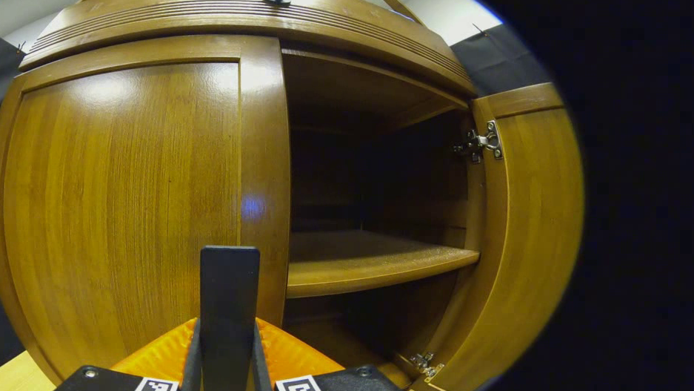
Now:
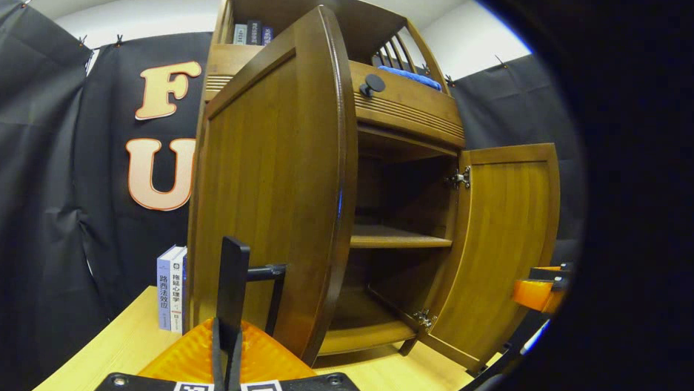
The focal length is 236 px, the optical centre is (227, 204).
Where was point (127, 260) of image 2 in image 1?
hidden
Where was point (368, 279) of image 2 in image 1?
[347, 303]
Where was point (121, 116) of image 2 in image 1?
hidden
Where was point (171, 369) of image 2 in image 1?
on the gripper
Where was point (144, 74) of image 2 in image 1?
hidden
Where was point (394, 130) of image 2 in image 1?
[348, 48]
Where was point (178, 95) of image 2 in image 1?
hidden
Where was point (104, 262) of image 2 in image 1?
hidden
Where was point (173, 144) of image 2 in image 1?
hidden
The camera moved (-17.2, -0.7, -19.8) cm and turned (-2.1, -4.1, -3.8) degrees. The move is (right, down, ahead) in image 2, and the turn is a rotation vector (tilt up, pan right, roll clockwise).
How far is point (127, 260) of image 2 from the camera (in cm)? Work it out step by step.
In image 1: hidden, so can't triangulate
Depth ≈ 100.4 cm
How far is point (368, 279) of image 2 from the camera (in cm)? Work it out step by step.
In image 1: (347, 303)
Lens distortion: too large to triangulate
Depth ≈ 70.5 cm
